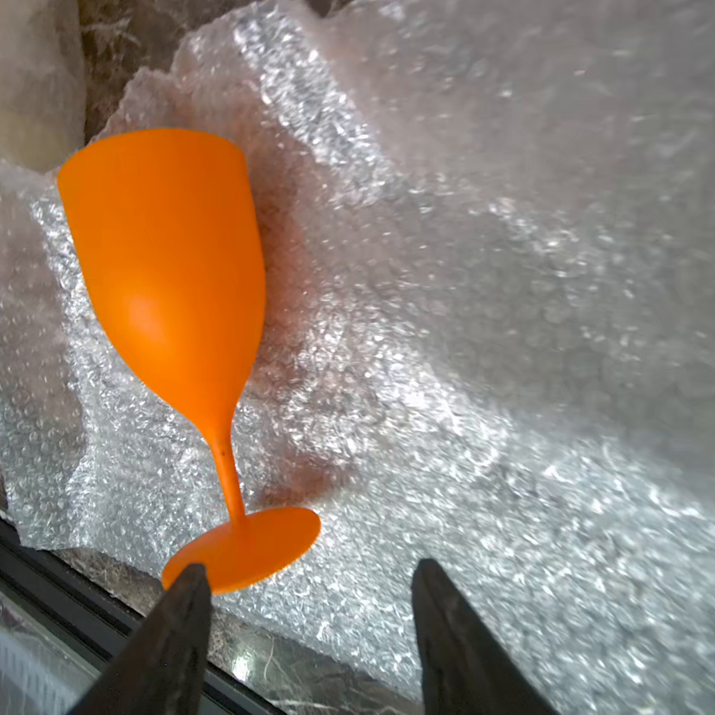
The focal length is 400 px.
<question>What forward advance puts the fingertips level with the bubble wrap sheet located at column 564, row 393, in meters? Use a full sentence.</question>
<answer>To be level with the bubble wrap sheet located at column 564, row 393, the gripper must still advance 0.072 meters.</answer>
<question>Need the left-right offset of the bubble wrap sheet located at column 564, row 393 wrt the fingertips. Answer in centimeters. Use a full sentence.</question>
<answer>To be in line with the bubble wrap sheet located at column 564, row 393, the fingertips should slide 9.8 centimeters right.</answer>
